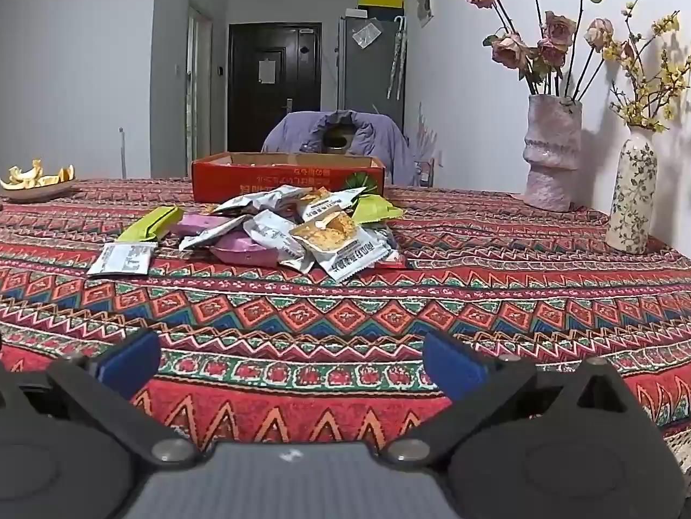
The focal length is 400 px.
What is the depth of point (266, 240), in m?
0.40
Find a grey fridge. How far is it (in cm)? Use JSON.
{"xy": [362, 69], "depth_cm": 307.8}
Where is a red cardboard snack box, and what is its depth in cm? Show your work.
Position in the image: (221, 176)
Edge pixels: (192, 178), (384, 169)
Size in pixels = √((384 - 192)² + (178 - 169)²) = 192 px
True size ≈ 32.5 cm
Distance from the camera = focal length × true size / size in pixels = 400 × 32.5 / 192 = 67.7 cm
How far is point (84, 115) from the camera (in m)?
2.89
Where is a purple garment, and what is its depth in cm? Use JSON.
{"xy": [377, 137], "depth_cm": 144.7}
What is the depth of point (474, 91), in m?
1.50
